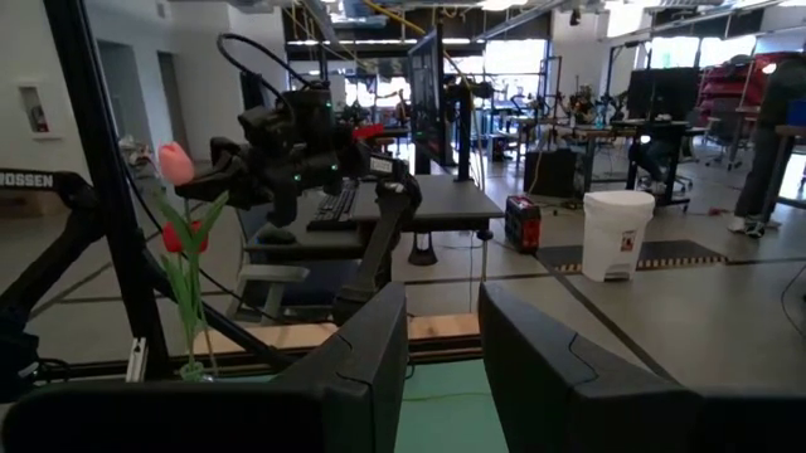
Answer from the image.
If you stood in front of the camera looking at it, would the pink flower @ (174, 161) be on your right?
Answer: Yes.
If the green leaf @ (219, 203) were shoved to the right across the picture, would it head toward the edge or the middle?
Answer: The middle.
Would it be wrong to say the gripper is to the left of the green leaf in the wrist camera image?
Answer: Yes.
